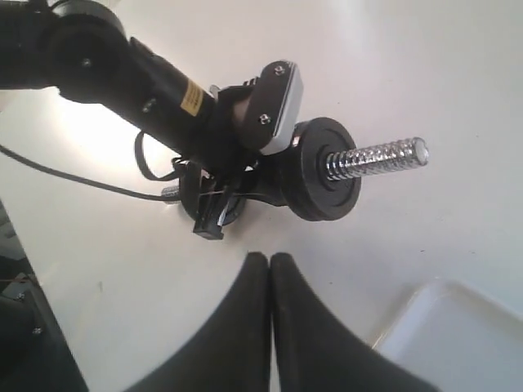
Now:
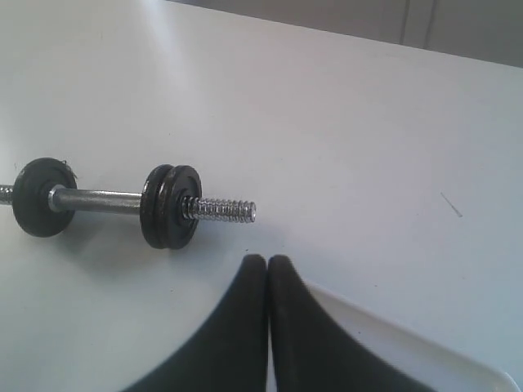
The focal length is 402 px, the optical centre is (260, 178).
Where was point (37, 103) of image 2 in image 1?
[208, 73]
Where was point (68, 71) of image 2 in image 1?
[237, 39]
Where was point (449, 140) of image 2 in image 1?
out of view
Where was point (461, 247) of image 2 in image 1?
out of view
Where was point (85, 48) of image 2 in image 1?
[254, 13]
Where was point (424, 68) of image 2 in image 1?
out of view
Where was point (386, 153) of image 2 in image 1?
out of view
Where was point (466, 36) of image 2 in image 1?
out of view
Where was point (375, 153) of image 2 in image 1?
out of view
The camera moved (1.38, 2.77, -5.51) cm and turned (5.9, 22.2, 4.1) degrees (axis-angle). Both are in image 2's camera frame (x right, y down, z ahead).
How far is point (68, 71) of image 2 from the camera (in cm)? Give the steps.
Match in image 1: (237, 39)
Lens distortion: small
Corrected for the turn = (237, 39) rotated by (-5.9, -22.2, -4.1) degrees = (62, 80)
Disparity in y = 80 − 71 = 9 px, too small to triangulate
Depth ≈ 71.9 cm
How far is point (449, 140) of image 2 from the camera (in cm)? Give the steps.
Match in image 1: out of view, so can't triangulate
Depth ≈ 52.6 cm
